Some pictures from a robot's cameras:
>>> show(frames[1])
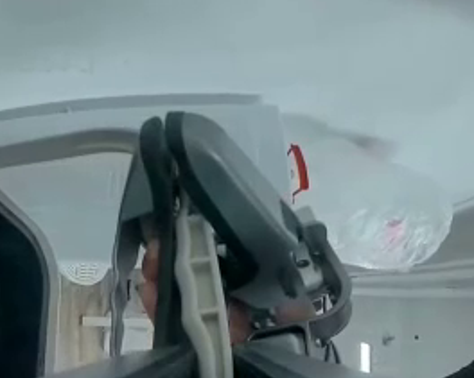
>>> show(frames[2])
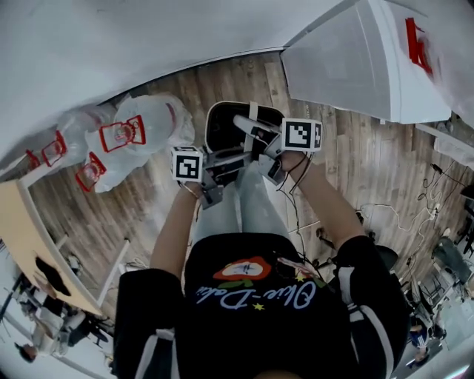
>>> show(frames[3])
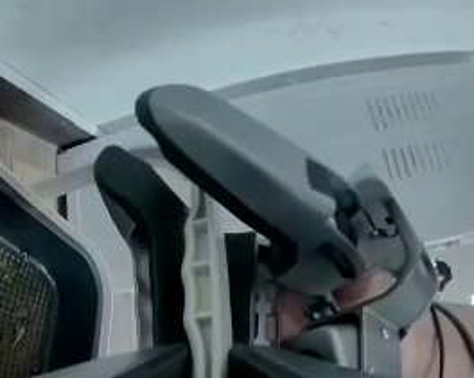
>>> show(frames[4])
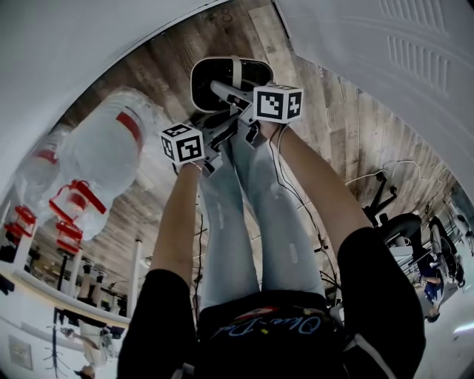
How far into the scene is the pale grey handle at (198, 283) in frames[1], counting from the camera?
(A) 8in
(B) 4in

B

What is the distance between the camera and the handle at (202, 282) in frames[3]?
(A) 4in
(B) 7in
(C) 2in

A

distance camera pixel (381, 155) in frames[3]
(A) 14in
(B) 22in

A

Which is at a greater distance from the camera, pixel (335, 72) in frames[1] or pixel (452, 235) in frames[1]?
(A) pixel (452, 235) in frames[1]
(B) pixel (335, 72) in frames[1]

A

